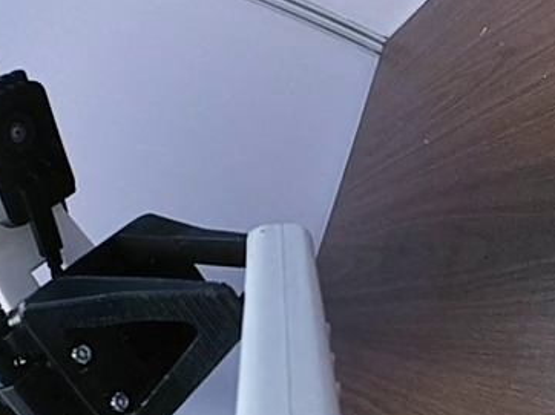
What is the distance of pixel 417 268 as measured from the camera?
47.3cm

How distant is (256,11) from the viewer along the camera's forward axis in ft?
3.02

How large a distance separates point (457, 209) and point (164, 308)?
0.36 meters

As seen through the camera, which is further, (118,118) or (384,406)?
(118,118)

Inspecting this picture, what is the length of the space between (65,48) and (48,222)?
73.9 cm

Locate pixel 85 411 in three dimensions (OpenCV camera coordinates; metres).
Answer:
(-0.067, 0.070, 0.163)

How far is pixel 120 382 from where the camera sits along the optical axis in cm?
16.3

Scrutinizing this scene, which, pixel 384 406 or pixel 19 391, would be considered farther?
pixel 384 406

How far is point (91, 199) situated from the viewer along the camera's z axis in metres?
0.79

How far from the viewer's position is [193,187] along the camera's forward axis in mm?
834

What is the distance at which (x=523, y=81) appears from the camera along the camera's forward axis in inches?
15.99

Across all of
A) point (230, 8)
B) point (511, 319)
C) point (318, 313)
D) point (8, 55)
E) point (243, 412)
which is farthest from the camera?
point (230, 8)

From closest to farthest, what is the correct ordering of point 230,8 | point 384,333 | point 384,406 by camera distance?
point 384,406 → point 384,333 → point 230,8

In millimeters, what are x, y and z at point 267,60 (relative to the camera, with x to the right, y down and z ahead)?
(-18, -263, 907)

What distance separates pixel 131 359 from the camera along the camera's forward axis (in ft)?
0.54

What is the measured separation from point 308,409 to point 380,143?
0.67 metres

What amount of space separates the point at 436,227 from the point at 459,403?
0.601 feet

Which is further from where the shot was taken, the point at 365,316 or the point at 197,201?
the point at 197,201

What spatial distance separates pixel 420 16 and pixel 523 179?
0.48m

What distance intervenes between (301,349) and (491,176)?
0.37 metres

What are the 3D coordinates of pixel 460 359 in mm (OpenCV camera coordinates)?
(133, 109, 351)

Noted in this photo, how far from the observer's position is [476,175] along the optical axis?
0.43 meters

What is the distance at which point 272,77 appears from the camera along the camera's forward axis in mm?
903
